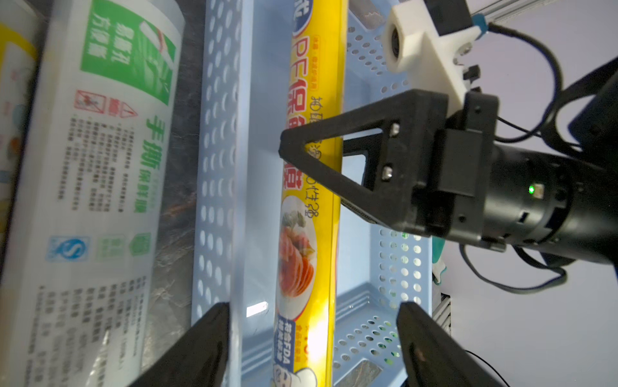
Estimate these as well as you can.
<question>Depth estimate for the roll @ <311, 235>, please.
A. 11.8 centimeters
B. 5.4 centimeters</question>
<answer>A</answer>
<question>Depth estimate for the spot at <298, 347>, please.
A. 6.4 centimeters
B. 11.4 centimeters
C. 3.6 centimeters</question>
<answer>B</answer>
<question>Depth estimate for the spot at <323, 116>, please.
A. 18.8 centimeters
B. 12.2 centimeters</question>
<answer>B</answer>
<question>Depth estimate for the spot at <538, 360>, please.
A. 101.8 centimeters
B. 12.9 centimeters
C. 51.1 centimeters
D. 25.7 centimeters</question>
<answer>C</answer>
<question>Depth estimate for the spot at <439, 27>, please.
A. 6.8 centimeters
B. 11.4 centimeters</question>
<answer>B</answer>
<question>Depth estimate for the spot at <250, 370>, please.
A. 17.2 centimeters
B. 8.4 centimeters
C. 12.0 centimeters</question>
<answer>A</answer>
